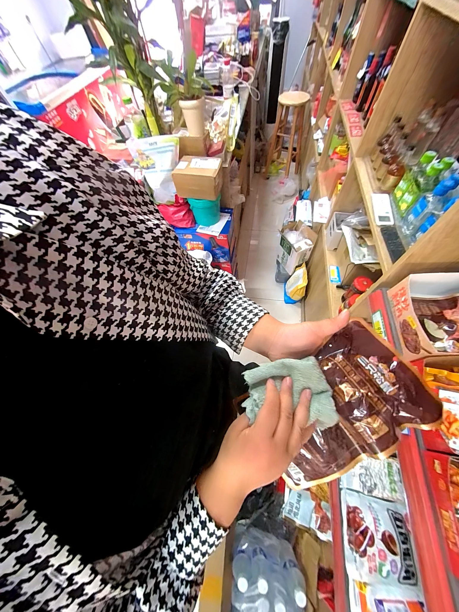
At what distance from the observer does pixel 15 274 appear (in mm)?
137

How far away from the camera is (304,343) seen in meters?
0.282

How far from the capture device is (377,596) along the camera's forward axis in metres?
0.486

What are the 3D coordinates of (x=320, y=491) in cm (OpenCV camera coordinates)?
(35.4, 71.9, 76.2)

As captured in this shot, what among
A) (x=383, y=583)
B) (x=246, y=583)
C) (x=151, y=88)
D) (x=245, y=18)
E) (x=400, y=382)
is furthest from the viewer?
(x=245, y=18)

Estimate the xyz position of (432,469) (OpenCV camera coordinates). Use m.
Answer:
(0.340, 0.274, 0.329)

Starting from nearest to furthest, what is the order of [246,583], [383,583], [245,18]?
[383,583], [246,583], [245,18]

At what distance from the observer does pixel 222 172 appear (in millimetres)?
932

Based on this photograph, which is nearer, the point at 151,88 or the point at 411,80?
the point at 411,80

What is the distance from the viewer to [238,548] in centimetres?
69.1

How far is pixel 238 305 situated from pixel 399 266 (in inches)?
17.05

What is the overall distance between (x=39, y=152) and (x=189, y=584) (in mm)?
443

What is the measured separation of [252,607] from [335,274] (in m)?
1.187

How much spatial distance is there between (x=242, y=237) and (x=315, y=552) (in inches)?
80.60

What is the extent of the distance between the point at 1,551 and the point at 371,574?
835 millimetres

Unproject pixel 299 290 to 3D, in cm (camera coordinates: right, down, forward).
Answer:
(50.1, -10.8, 140.3)

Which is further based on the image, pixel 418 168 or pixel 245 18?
pixel 245 18

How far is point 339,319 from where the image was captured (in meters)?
0.274

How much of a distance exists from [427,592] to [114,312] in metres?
0.644

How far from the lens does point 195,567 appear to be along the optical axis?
22.0 centimetres

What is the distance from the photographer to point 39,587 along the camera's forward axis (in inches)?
4.75

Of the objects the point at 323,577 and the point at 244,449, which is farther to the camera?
the point at 323,577

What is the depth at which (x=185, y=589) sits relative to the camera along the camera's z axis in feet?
0.706
